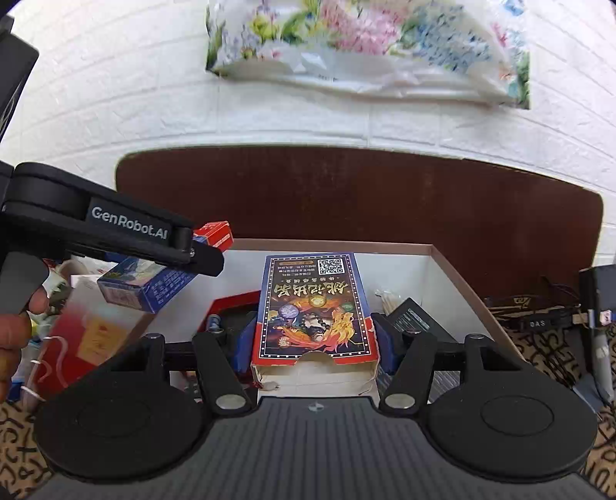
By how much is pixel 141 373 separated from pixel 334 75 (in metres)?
0.366

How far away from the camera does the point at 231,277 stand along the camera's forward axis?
381 mm

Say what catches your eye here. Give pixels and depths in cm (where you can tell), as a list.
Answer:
- white-lined container (404, 265): 37.4 cm
- QR code (331, 266)

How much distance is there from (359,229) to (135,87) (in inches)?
15.60

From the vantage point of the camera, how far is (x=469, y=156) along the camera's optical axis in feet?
1.192

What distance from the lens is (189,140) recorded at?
0.356m

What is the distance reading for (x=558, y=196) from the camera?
0.342m

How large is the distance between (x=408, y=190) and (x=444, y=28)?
0.224 metres

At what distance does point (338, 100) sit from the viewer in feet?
1.119

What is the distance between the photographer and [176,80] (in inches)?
12.83

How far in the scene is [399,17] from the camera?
0.255 m

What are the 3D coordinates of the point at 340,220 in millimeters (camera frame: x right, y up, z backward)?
(32, 39, -368)

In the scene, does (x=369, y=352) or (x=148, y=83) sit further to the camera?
(x=148, y=83)

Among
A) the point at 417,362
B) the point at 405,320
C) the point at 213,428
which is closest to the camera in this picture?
the point at 213,428

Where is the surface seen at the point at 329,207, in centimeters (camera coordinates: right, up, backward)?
(1.8, 5.4, -36.4)

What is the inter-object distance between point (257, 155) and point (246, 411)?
33.3 centimetres

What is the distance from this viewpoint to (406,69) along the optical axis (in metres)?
0.294

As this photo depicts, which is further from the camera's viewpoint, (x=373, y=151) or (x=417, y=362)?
(x=373, y=151)
